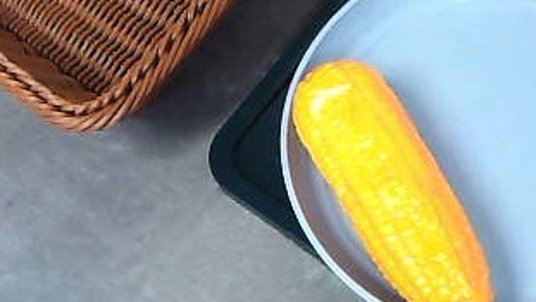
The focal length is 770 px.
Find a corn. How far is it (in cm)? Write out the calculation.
Pixel: (361, 138)
Edges: (356, 225), (441, 173)
Size in pixels = √((441 - 356)² + (225 - 173)²) = 100 px
Actual size ≈ 4.1 cm
Depth = focal length · actual size / size in pixels = 770 · 4.1 / 100 = 31.6 cm
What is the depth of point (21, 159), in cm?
44.7
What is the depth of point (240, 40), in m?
0.434
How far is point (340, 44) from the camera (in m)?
0.386
